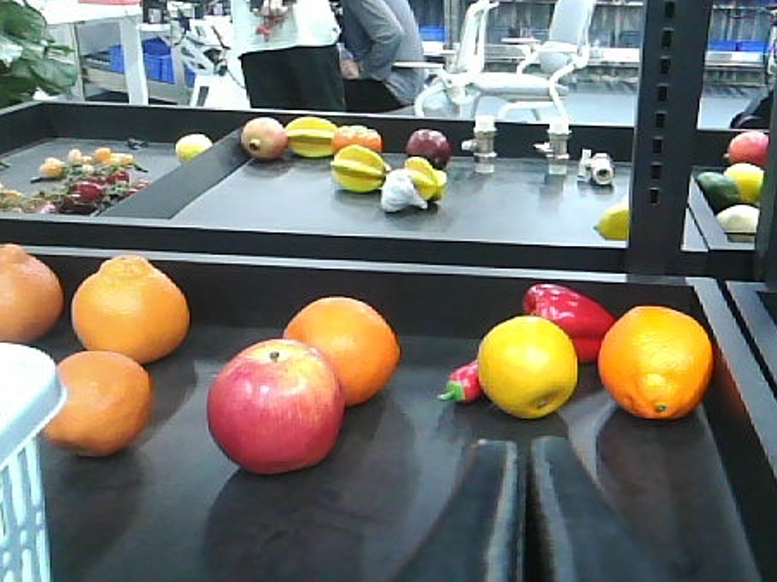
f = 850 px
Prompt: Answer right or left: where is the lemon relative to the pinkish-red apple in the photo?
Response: right

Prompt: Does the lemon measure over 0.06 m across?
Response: yes

